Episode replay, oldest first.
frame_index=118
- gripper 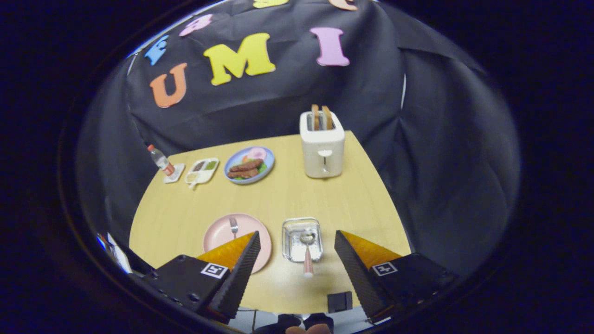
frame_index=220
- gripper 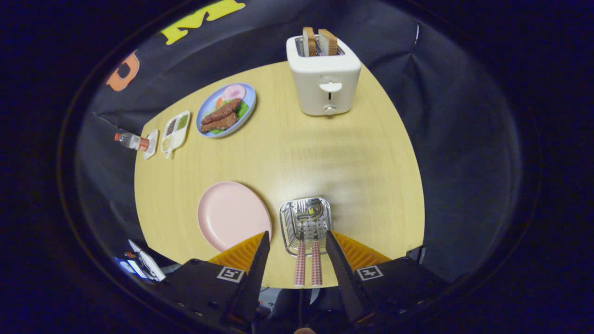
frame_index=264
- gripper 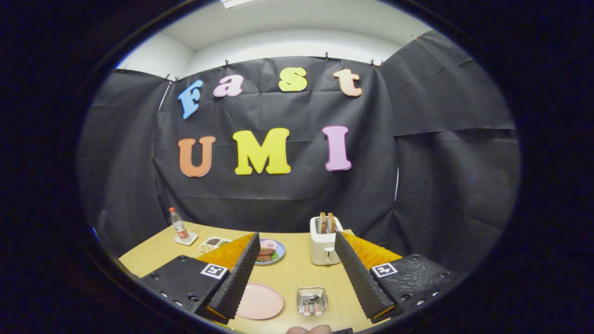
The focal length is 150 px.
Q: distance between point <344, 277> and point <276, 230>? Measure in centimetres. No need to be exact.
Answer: 57
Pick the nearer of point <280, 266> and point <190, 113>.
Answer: point <280, 266>
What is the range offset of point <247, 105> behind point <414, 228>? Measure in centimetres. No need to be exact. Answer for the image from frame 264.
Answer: 23
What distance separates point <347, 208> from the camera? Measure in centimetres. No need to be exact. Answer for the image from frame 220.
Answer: 29
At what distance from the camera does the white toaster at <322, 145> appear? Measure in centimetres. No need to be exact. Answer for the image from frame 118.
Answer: 39
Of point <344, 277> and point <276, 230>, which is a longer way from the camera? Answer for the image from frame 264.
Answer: point <276, 230>
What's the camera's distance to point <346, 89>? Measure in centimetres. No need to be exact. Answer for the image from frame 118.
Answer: 63
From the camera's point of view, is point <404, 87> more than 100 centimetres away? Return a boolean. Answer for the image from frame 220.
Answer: False
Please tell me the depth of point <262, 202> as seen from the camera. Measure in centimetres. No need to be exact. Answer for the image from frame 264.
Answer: 85
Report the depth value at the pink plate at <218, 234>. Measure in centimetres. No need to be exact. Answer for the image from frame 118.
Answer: 34
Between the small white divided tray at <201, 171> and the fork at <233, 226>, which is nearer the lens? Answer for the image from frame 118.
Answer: fork
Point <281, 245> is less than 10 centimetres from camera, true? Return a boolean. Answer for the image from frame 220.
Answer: False
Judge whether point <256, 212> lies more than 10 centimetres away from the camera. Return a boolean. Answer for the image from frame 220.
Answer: True
